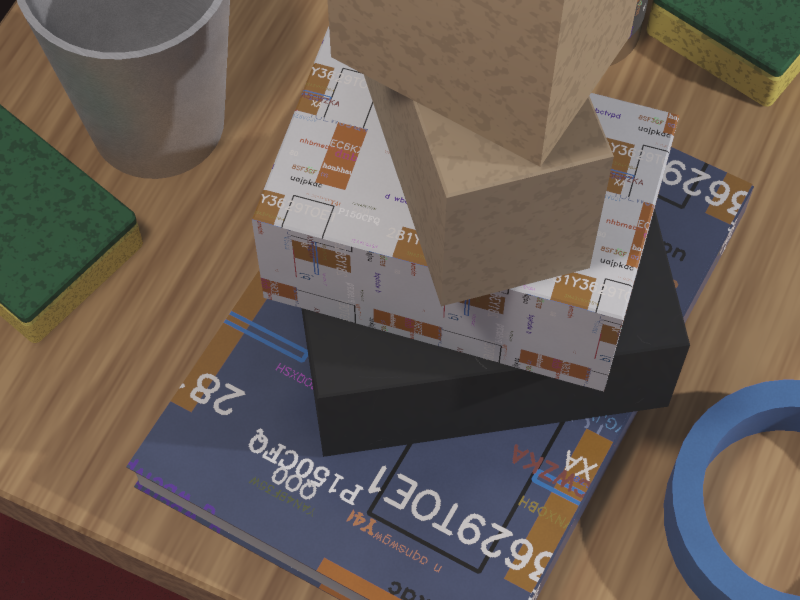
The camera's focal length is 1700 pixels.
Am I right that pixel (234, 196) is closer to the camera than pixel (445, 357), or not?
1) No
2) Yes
1)
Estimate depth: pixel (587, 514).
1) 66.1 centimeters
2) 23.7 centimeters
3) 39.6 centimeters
1)
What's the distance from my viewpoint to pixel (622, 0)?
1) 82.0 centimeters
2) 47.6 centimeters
2)
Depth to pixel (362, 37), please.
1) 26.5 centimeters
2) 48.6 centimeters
2)
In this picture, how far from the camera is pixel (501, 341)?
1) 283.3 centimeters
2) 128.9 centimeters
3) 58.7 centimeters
3)
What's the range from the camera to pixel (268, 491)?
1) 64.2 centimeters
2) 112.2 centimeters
1)
